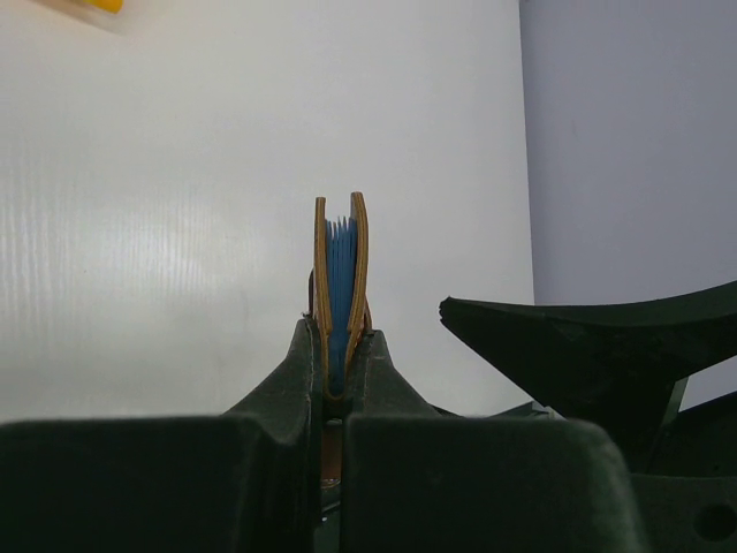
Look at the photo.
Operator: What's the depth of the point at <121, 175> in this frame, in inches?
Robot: 13
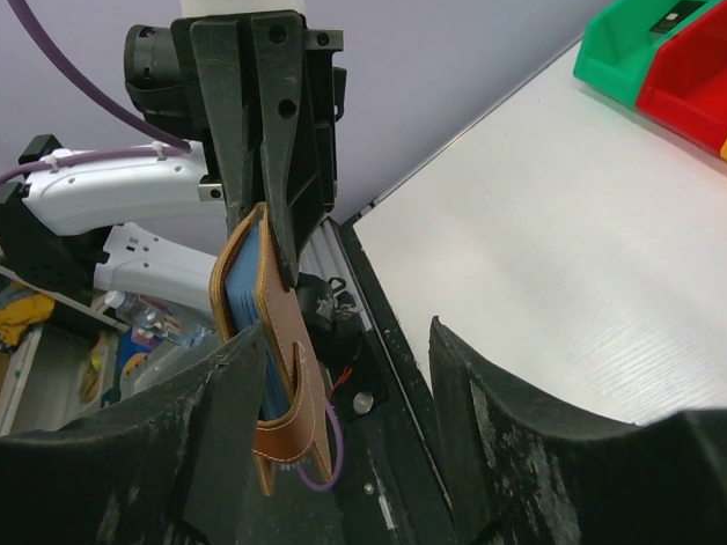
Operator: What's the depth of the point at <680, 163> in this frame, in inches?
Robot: 19
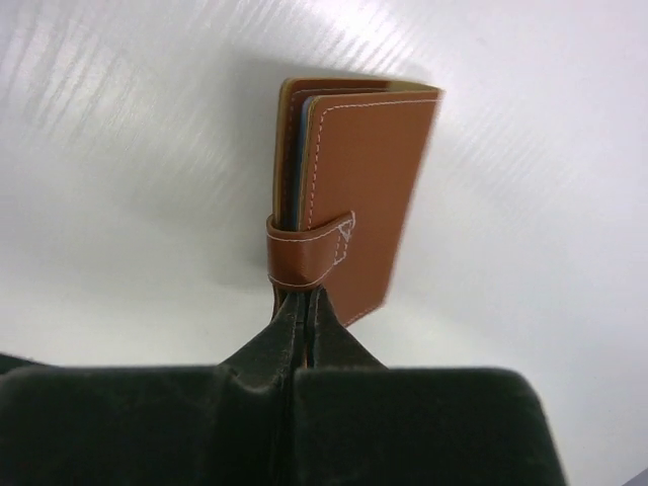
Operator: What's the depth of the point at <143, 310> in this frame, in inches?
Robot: 7
